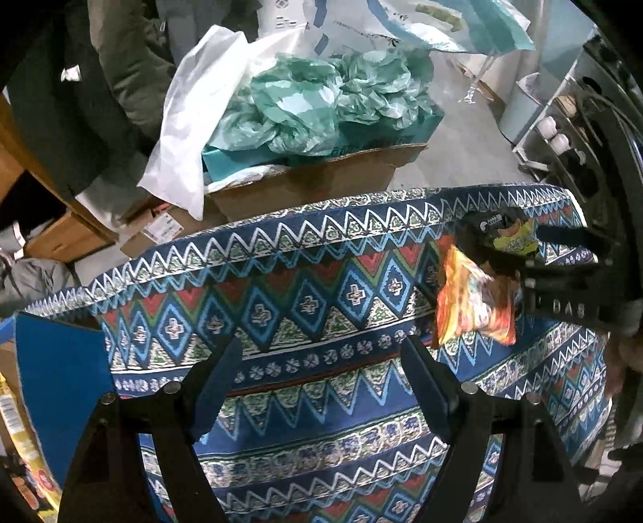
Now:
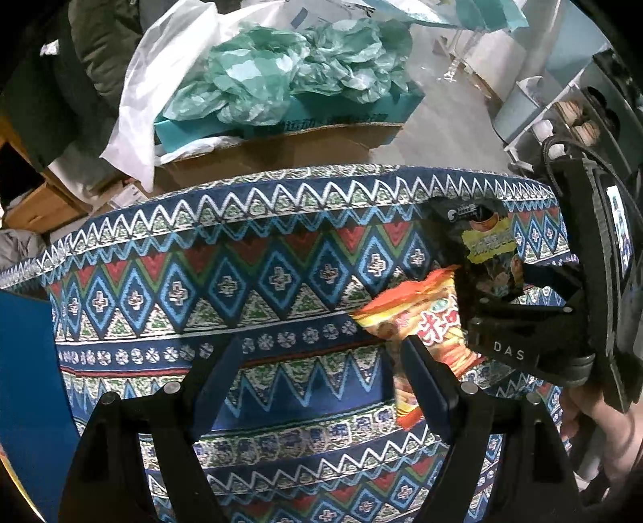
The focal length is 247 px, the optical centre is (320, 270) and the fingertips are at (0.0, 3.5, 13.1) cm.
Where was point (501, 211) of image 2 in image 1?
[522, 217]
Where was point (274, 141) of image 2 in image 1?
[316, 167]
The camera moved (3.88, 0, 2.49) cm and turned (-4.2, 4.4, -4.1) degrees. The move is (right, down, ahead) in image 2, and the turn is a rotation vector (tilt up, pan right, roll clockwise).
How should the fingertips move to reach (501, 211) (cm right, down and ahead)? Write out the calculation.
Same point in image 1: (522, 217)
Lens distortion: too large to triangulate
Depth: about 16.9 cm
Right of the camera: about 15.9 cm
Down from the camera: about -5.2 cm
Offset = (right, down, depth) - fingertips = (15.9, -5.2, 16.9) - (0.0, 3.5, 13.1) = (15.9, -8.7, 3.8) cm
Between the fingers? no
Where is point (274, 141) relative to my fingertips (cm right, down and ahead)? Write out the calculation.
Same point in image 1: (316, 167)
Lens distortion: too large to triangulate
Depth: about 26.9 cm
Right of the camera: about -5.6 cm
Down from the camera: about -15.9 cm
Offset = (right, down, depth) - fingertips = (-5.6, -15.9, 26.9) - (0.0, 3.5, 13.1) = (-5.6, -19.4, 13.8) cm
Between the fingers? no
